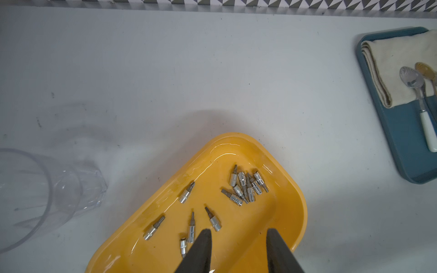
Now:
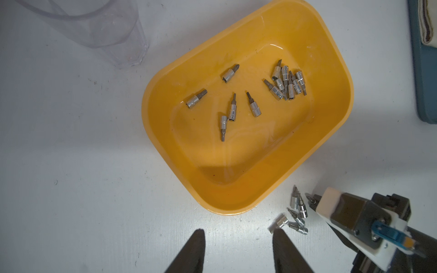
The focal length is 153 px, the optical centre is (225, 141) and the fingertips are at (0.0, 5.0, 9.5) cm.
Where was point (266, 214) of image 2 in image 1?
out of view
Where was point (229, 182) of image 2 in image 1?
out of view
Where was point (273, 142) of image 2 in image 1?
[241, 248]
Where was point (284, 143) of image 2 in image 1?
[253, 247]
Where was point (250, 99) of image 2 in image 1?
[209, 214]
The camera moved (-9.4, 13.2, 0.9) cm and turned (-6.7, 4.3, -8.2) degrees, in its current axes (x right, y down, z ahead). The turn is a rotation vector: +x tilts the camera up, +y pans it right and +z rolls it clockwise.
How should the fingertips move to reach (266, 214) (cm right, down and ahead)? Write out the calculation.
Same point in image 1: out of view, so can't triangulate
Depth: about 25.1 cm
Right of the camera: about 6.8 cm
Down from the camera: about 11.2 cm
From the fingertips = (right, down, depth) - fingertips = (6.8, 11.2, 25.1) - (0.0, 5.0, 9.5) = (6.8, 6.2, 15.6) cm
Between the fingers? no
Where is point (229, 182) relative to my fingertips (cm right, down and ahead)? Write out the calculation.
Same point in image 1: out of view, so can't triangulate
Depth: about 22.8 cm
Right of the camera: about 0.5 cm
Down from the camera: about 5.7 cm
From the fingertips = (right, down, depth) - fingertips = (0.5, 5.7, 22.8) - (0.0, 5.0, 9.5) = (0.5, 0.7, 13.3) cm
Between the fingers? no
